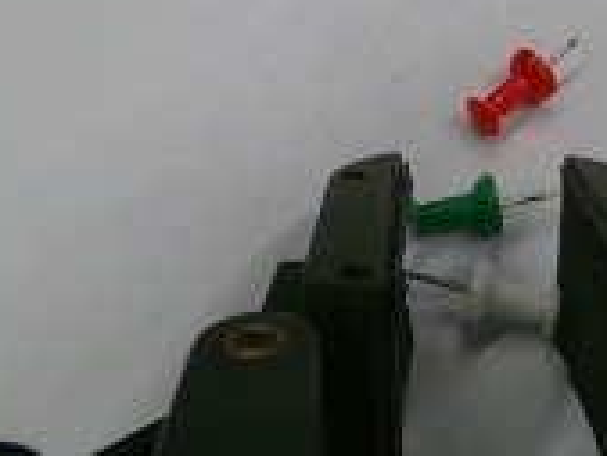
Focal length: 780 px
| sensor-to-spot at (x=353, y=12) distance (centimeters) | 13.4 |
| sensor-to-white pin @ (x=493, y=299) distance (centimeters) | 10.8 |
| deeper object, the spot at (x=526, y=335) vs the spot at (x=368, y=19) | spot at (x=368, y=19) |
